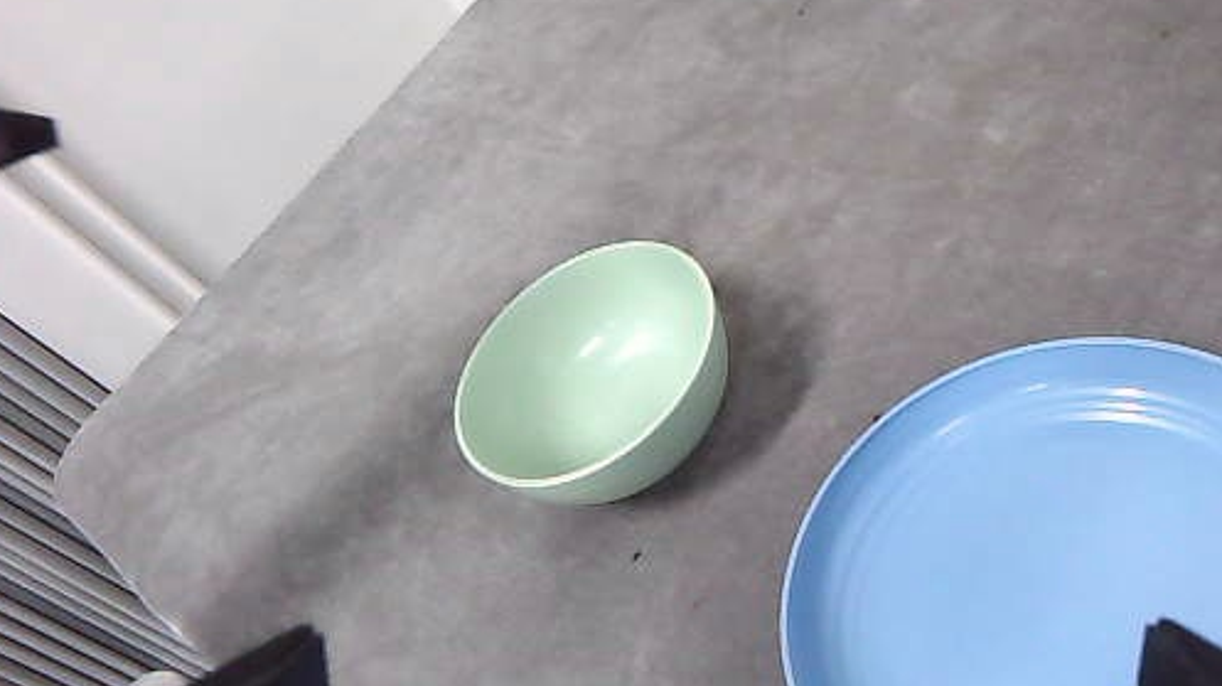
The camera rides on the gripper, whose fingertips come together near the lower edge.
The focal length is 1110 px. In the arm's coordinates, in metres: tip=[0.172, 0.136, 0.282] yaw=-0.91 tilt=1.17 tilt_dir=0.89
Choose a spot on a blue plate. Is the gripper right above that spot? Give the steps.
Blue plate: pixel (1075, 492)
Going straight down, the gripper lands: below the picture
Gap right in the picture ≈ 0.013 m
Gap up in the picture ≈ 0.188 m
Picture right, in the arm's axes = (cos(yaw), sin(yaw)) = (cos(-0.91), sin(-0.91)) = (0.614, -0.790)
Picture up, in the arm's axes = (-sin(yaw), cos(yaw)) = (0.790, 0.614)
Move = gap right * picture right + gap up * picture up = 0.013 * (0.614, -0.790) + 0.188 * (0.790, 0.614) = (0.157, 0.105) m
Target = tip + move = (0.172, 0.136) + (0.157, 0.105) = (0.329, 0.241) m
Length of the move = sqrt(0.157^2 + 0.105^2) = 0.189 m
Lined up (within 0.02 m)? 0.189 >= 0.02, so no
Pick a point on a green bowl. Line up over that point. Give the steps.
Green bowl: pixel (591, 389)
Going straight down, the gripper lands: below the picture
Gap right in the picture ≈ -0.199 m
Gap up in the picture ≈ 0.313 m
Picture right, in the arm's axes = (cos(yaw), sin(yaw)) = (cos(-0.91), sin(-0.91)) = (0.614, -0.790)
Picture up, in the arm's axes = (-sin(yaw), cos(yaw)) = (0.790, 0.614)
Move = gap right * picture right + gap up * picture up = -0.199 * (0.614, -0.790) + 0.313 * (0.790, 0.614) = (0.125, 0.349) m
Target = tip + move = (0.172, 0.136) + (0.125, 0.349) = (0.297, 0.485) m
Length of the move = sqrt(0.125^2 + 0.349^2) = 0.371 m
Lined up already (within 0.02 m)? 0.371 >= 0.02, so no
